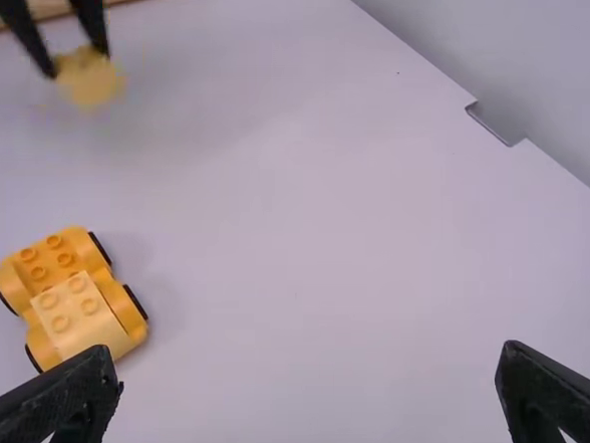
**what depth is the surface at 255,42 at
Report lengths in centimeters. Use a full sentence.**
The z-distance from the camera to the surface at 255,42 is 43.1 cm.

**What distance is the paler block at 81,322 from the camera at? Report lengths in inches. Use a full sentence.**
Measured from the camera, the paler block at 81,322 is 8.3 in away.

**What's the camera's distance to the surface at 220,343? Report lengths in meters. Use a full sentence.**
From the lens, the surface at 220,343 is about 0.253 m away.

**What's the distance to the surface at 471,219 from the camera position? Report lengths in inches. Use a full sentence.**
The estimated depth of the surface at 471,219 from the camera is 13.2 in.

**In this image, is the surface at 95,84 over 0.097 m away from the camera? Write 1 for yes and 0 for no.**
1

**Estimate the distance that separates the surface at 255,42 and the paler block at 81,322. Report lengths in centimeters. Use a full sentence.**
The distance separating the surface at 255,42 and the paler block at 81,322 is roughly 34.1 cm.

